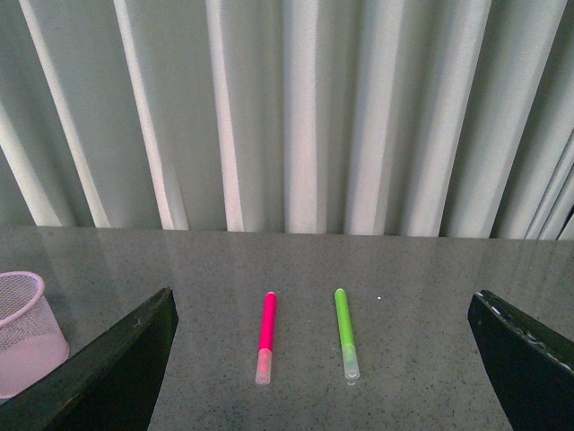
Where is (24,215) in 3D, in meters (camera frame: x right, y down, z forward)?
(-0.529, -0.010, 0.712)

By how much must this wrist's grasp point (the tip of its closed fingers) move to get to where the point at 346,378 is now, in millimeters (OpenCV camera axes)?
(57, 150, 287)

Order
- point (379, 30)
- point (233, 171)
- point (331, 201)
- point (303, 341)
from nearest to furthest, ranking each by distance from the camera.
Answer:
point (303, 341) → point (379, 30) → point (233, 171) → point (331, 201)

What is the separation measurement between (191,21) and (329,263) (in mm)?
420

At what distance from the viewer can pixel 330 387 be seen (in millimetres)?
378

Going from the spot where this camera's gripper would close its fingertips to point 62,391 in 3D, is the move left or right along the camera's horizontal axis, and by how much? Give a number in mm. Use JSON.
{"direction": "left", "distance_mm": 48}

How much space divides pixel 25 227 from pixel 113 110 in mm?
312

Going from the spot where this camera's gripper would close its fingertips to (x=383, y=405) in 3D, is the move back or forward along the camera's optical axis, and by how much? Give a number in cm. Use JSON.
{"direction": "forward", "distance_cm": 25.9}

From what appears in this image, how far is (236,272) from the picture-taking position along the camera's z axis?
560 millimetres

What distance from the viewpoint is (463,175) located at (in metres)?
0.609

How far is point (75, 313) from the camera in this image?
0.481m

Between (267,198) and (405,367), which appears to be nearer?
(405,367)

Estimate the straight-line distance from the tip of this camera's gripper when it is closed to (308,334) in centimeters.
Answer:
36.4

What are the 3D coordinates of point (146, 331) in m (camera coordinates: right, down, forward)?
(-0.032, 0.026, 0.082)

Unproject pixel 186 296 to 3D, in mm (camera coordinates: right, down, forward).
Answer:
(-144, 110, 510)

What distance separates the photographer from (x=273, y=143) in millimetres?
623

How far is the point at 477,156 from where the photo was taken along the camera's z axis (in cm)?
57.9

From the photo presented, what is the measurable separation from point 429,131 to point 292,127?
0.708ft

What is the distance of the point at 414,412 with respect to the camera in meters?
0.353

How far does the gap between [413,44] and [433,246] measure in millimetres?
328

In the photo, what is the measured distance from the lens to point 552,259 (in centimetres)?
58.1

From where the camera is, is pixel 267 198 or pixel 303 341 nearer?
pixel 303 341

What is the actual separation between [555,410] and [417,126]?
0.574 meters

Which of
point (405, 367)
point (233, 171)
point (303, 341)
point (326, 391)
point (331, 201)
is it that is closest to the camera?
point (326, 391)

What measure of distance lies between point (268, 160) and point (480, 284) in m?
0.395

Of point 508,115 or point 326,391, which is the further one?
point 508,115

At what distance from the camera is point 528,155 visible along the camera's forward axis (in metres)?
0.573
